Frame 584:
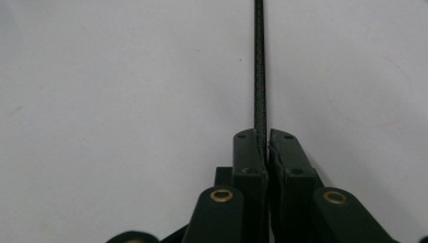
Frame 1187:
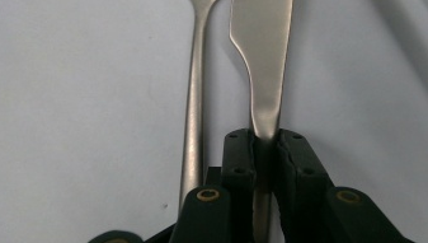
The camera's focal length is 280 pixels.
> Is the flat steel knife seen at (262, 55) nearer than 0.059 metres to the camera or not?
No
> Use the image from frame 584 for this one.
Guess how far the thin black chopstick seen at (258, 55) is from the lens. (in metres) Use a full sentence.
The distance from the camera to the thin black chopstick seen at (258, 55) comes out to 0.134 metres.
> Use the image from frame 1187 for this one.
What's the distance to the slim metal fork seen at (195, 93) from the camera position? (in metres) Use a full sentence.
The camera sees the slim metal fork seen at (195, 93) at a depth of 0.107 metres.
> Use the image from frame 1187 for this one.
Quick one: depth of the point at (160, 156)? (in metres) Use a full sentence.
The estimated depth of the point at (160, 156) from the camera is 0.112 metres.
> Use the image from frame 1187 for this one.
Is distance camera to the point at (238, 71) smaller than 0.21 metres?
Yes
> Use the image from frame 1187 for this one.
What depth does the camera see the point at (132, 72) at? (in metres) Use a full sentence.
Looking through the camera, the point at (132, 72) is about 0.109 metres away.
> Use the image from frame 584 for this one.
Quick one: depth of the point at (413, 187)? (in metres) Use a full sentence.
In camera coordinates, the point at (413, 187) has a depth of 0.101 metres.
